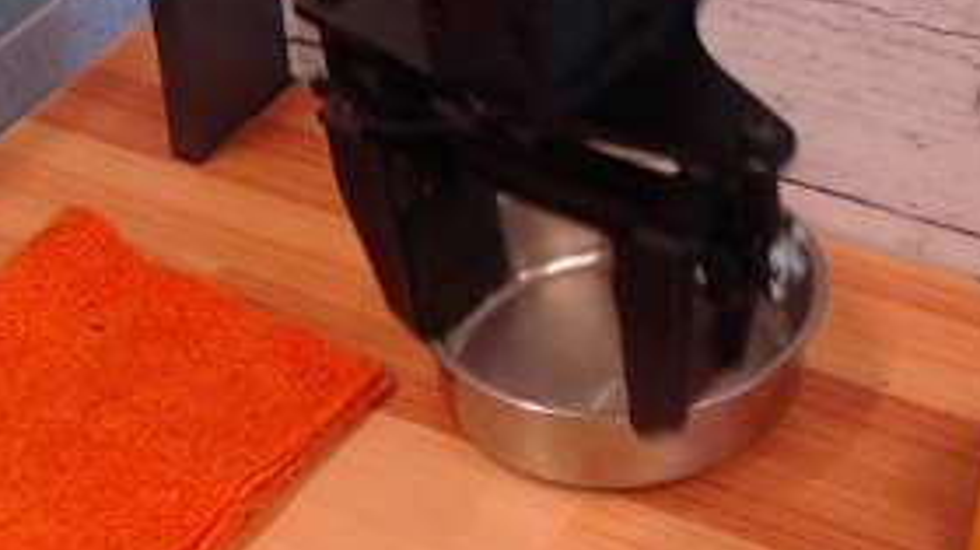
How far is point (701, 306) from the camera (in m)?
0.360
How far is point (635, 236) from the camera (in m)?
0.352
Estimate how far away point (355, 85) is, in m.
0.385
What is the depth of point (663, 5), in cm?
36.1
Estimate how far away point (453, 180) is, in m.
0.404
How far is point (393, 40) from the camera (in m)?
0.369
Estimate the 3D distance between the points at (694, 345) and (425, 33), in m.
0.072
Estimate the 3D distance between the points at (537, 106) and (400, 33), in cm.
3.6
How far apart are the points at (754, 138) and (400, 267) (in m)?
0.088
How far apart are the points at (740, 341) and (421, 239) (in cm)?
6.3
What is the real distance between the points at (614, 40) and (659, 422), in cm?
7.0
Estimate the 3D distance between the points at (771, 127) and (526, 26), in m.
0.042
